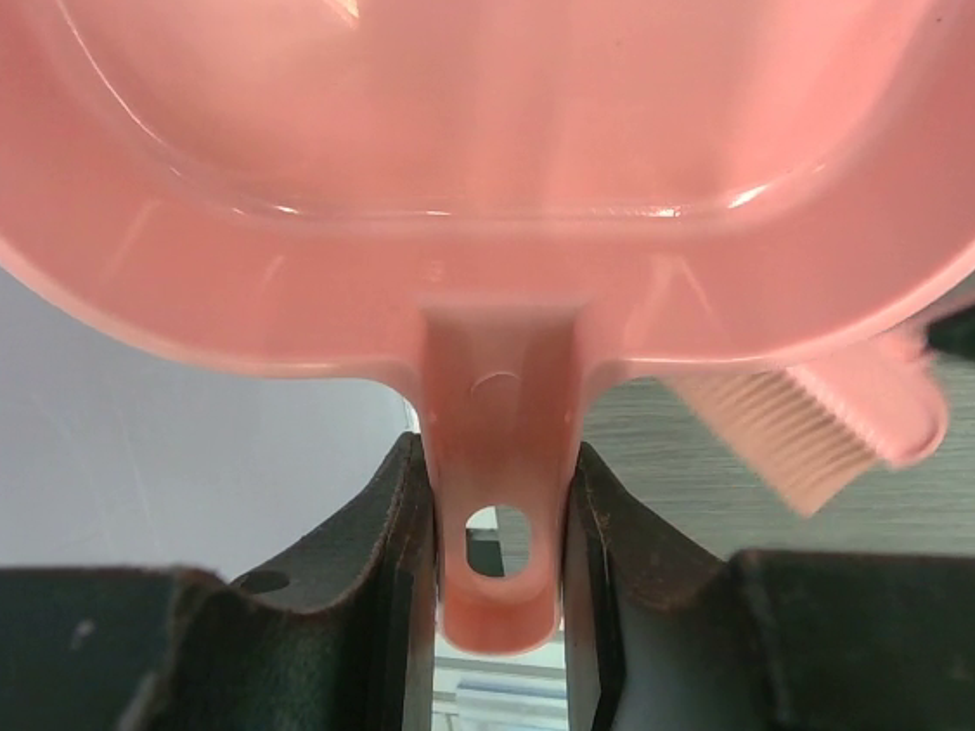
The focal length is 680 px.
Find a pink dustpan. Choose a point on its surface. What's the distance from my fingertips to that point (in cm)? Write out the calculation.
Where the fingertips would meet: at (500, 447), depth: about 14.9 cm
Pink dustpan: at (497, 182), depth: about 11.3 cm
Forward = object depth - fingertip depth = 11.3 - 14.9 = -3.6 cm
Right of the fingertips: about 0.0 cm
Down from the fingertips: about -4.8 cm
Straight-line distance = sqrt(forward^2 + right^2 + down^2) = sqrt((-3.6)^2 + 0.0^2 + (-4.8)^2) = 6.0 cm
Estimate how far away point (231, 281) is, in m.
0.106
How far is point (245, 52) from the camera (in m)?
0.097
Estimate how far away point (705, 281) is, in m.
0.108
